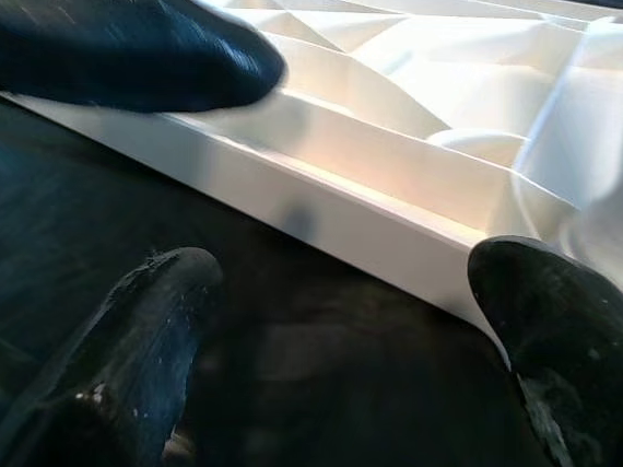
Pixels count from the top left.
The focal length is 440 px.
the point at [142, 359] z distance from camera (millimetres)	64
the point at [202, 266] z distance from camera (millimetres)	93
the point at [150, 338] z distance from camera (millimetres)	67
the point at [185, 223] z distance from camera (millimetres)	198
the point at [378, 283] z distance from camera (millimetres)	176
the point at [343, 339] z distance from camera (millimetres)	158
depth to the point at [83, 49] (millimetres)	69
